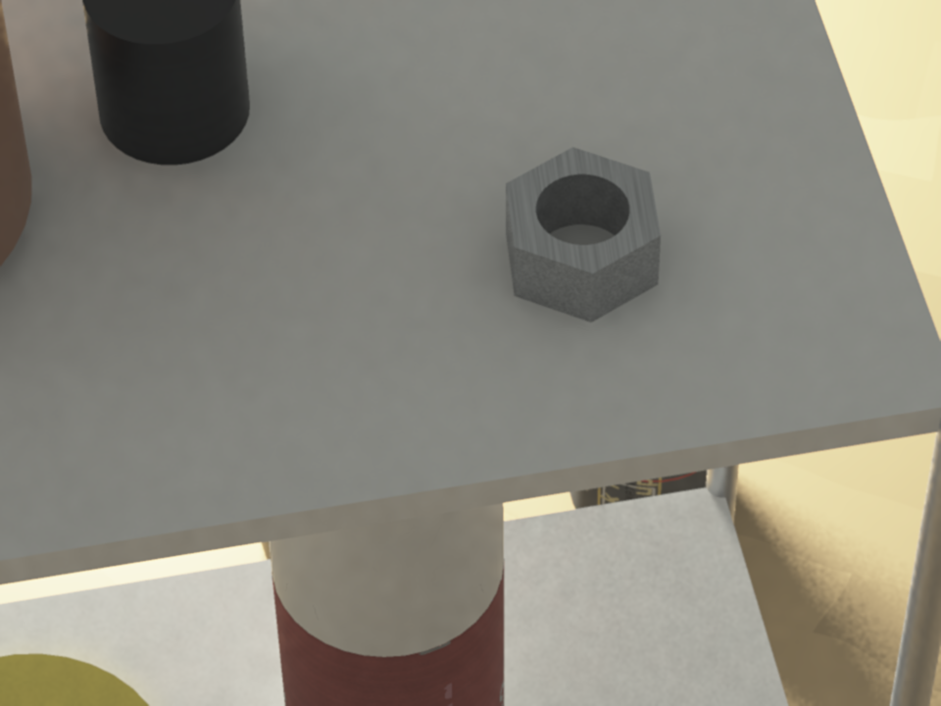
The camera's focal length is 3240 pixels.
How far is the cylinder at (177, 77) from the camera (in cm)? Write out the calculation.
True span: about 3.4 cm
Endpoints: (95, 85), (246, 72)
Apparent span = sqrt((246 - 95)^2 + (85 - 72)^2) = 152 px
Distance from the camera = focal length * true span / apparent span = 3240 * 3.4 / 152 = 72.5 cm
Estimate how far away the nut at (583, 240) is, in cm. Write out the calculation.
True span: about 3.9 cm
Endpoints: (583, 150), (583, 319)
Apparent span = 319 - 150 = 169 px
Distance from the camera = focal length * true span / apparent span = 3240 * 3.9 / 169 = 74.8 cm
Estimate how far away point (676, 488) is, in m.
1.255
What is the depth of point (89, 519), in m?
0.679
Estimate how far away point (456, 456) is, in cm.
68.8
